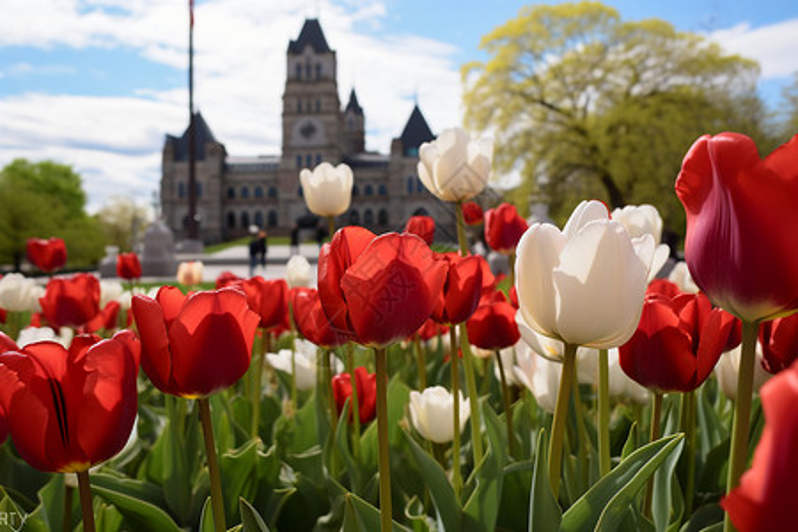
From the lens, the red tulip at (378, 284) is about 0.53 m away.
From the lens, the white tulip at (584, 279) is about 0.53 m away.
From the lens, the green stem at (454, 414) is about 0.56 m away.
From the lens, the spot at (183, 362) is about 0.54 m away.
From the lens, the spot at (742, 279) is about 0.52 m away.
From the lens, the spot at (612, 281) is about 0.53 m away.
